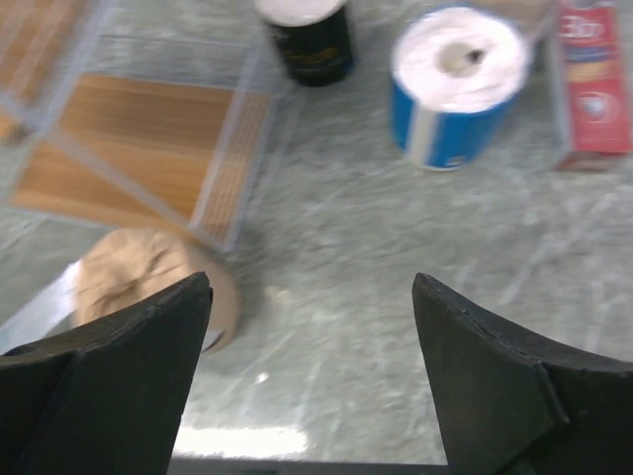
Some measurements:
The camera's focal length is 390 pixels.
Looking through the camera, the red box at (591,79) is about 37 cm away.
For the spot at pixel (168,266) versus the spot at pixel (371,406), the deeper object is the spot at pixel (371,406).
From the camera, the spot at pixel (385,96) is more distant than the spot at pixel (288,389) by 7 cm.
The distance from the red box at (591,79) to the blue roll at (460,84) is 16 cm.
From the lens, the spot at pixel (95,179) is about 46 cm away.
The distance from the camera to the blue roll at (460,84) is 32 cm.
